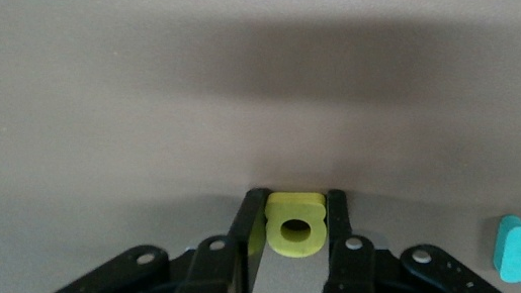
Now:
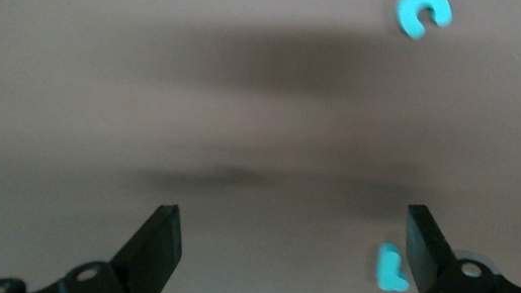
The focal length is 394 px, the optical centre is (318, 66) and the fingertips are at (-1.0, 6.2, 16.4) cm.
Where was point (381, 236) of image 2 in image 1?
[500, 207]
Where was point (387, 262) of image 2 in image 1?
[510, 245]
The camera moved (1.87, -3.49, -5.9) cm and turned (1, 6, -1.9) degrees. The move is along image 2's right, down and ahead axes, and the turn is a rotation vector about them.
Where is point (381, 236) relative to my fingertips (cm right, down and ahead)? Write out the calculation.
Same point in image 1: (500, 207)
Lens distortion: small
Without the rotation = (500, 207) rotated by (-1, -6, 1.9) degrees = (448, 214)
Disparity in x = 448 - 381 = 67 px
Pixels from centre = 448 - 318 = 130 px
Depth = (focal length * move right - pixels from centre * move ahead) / disparity = (394 * 1.87 - 130 * (-5.9)) / 67 = (736.78 - (-767)) / 67 = 1503.78 / 67 = 22.4 cm
Right of the camera = (x - centre x) * depth / focal length = (381 - 318) * 22.4 / 394 = 3.6 cm
Down from the camera = (y - centre y) * depth / focal length = (236 - 66) * 22.4 / 394 = 9.7 cm
From the fingertips = (right, down, depth) - fingertips = (3.6, 9.7, 22.4) - (-1.0, 6.2, 16.4) = (4.6, 3.5, 6.0) cm
Between the fingers? no
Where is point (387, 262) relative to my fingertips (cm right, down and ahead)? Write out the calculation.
Same point in image 1: (510, 245)
Lens distortion: small
Without the rotation = (510, 245) rotated by (-1, -6, 1.9) degrees = (457, 251)
Disparity in x = 457 - 387 = 70 px
Pixels from centre = 457 - 318 = 139 px
Depth = (focal length * move right - pixels from centre * move ahead) / disparity = (394 * 1.87 - 139 * (-5.9)) / 70 = (736.78 - (-820.1)) / 70 = 1556.88 / 70 = 22.2 cm
Right of the camera: about 3.9 cm
Down from the camera: about 11.2 cm
From the fingertips = (right, down, depth) - fingertips = (3.9, 11.2, 22.2) - (-1.0, 6.2, 16.4) = (4.9, 5.0, 5.8) cm
Between the fingers? no
